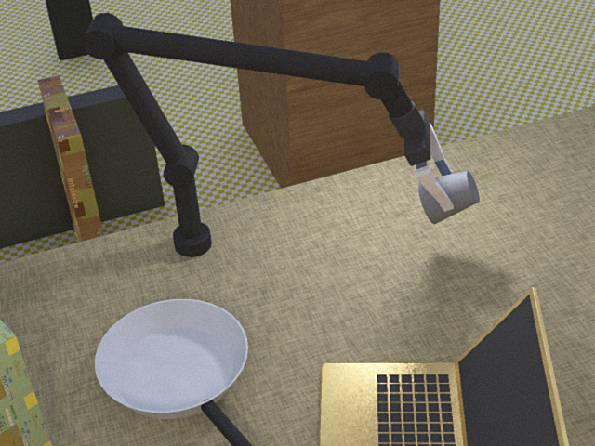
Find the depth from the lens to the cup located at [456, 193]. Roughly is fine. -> 1.6 metres
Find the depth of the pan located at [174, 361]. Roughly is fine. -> 1.6 metres
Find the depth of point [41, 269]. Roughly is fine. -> 1.8 metres
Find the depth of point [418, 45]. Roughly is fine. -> 2.9 metres
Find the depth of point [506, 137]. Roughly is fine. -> 2.0 metres
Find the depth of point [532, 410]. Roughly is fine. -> 1.3 metres
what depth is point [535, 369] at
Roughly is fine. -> 1.3 metres
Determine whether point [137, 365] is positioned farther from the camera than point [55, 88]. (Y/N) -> N
